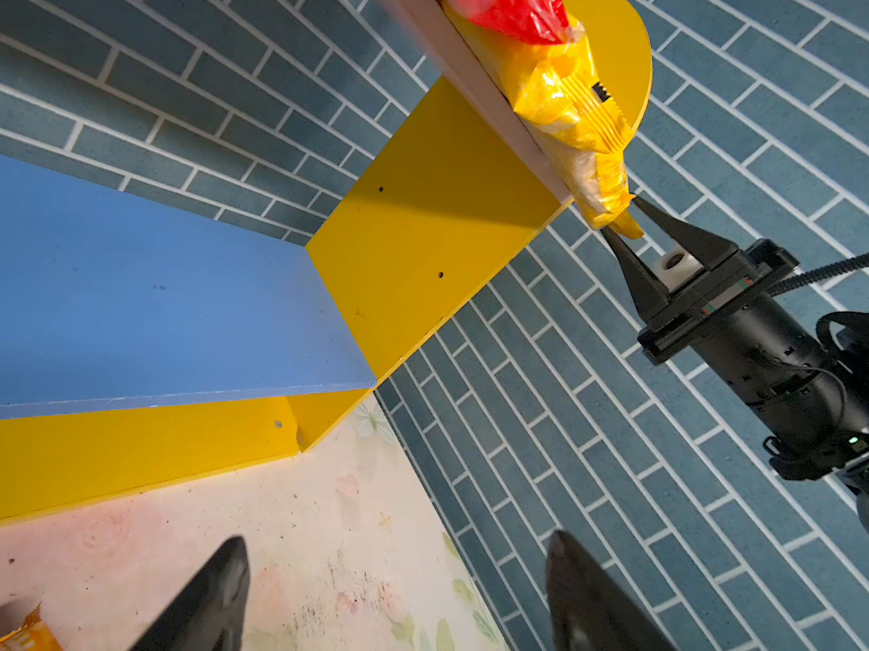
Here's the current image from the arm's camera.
How far ahead, along the approach direction, is the blue board @ (2, 291) from the gripper fingers? Tell me briefly.
Roughly 17.0 cm.
left/right distance from the fingertips to the blue board @ (2, 291)
Tell me briefly.
That's 22.6 cm to the left.
